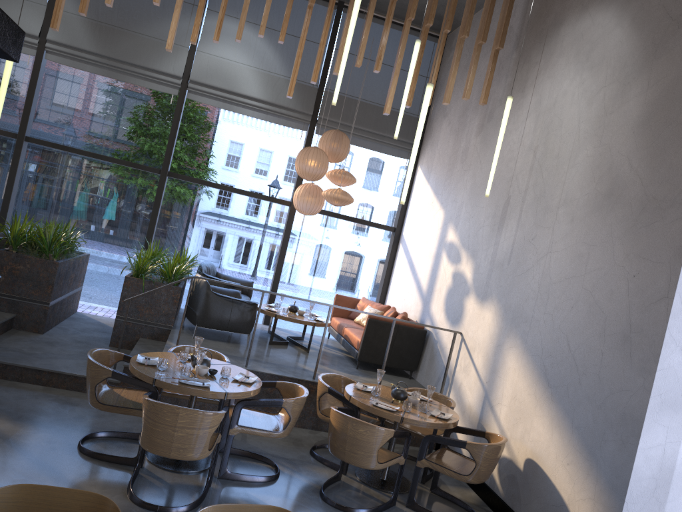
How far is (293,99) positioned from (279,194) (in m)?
17.3

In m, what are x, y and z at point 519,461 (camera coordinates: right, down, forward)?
(1.58, 1.82, 5.22)

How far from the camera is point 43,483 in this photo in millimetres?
4043

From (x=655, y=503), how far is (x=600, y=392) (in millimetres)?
798

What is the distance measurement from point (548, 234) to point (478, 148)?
2.36 metres

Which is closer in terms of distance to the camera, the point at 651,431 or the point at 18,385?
the point at 651,431

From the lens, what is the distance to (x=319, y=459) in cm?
563

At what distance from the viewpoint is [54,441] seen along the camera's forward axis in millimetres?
4724

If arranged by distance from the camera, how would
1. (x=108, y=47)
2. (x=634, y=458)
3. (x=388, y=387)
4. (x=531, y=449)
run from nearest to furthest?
(x=634, y=458)
(x=531, y=449)
(x=388, y=387)
(x=108, y=47)

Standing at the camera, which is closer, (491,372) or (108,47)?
(491,372)

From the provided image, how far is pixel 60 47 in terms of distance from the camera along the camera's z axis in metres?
8.67

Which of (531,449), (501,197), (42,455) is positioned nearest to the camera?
(42,455)

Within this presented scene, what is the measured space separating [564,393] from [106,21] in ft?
26.5

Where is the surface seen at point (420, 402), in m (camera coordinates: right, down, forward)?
(0.77, 1.42, 5.72)

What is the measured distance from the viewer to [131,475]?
4.45m

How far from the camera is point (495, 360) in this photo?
19.7ft

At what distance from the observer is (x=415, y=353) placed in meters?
7.78

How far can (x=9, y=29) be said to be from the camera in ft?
4.63

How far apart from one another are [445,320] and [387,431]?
3008 mm

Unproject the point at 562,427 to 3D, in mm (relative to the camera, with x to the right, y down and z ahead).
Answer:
(1786, 1378, 4763)

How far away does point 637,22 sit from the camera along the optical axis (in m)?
5.00

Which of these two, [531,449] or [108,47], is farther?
[108,47]

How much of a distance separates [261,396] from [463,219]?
11.0ft
